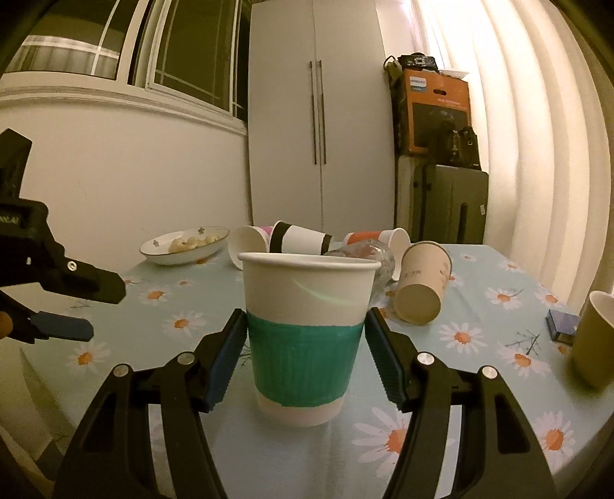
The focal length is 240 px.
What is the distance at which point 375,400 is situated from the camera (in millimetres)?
141

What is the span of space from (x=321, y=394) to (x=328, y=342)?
30mm

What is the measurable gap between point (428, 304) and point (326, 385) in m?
0.154

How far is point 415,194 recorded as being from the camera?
3.891 feet

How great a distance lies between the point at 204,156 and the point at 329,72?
1028mm

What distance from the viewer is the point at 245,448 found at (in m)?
0.107

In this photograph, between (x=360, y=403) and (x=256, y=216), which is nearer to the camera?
(x=360, y=403)

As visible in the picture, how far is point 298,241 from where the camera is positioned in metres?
0.353

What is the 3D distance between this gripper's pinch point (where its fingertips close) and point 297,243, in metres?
0.231

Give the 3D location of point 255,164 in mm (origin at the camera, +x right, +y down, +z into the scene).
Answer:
(-348, -641, 1561)

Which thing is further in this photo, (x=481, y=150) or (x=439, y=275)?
(x=481, y=150)

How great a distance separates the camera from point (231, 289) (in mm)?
316

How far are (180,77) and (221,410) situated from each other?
4.212 ft

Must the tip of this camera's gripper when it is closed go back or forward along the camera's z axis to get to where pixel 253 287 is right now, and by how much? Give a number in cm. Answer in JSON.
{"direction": "back", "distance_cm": 2.9}

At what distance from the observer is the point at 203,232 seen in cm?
54.4

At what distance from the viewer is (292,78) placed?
130.6 centimetres

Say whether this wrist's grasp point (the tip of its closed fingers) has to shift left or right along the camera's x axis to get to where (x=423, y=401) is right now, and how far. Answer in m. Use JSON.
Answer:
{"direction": "right", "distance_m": 0.035}

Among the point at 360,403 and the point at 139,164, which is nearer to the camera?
the point at 360,403

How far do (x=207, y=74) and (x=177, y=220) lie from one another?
2.947ft

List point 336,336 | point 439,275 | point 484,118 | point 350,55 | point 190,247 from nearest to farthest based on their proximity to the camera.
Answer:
point 336,336
point 439,275
point 190,247
point 484,118
point 350,55

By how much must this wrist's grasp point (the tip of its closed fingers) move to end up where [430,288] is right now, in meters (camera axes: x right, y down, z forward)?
(0.119, -0.004, 0.070)

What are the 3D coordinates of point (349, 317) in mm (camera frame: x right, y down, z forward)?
(20, 27, 98)

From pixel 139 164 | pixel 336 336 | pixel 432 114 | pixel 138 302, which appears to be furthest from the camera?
pixel 432 114

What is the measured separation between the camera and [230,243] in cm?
37.6

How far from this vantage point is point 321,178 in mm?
1531

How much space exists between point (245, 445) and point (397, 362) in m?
0.113

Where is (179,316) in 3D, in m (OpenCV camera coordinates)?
(-0.151, 0.075, 0.249)
